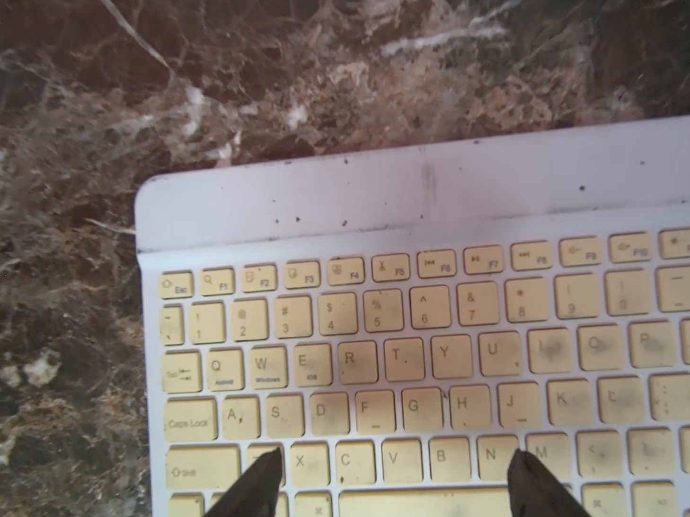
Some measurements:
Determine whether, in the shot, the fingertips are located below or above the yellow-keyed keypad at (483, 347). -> The fingertips appear below the yellow-keyed keypad at (483, 347) in the shot.
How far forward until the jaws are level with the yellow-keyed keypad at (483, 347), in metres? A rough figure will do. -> The yellow-keyed keypad at (483, 347): 0.03 metres.
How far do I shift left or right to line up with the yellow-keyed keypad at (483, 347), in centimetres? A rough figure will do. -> Approximately 3 centimetres to the right.
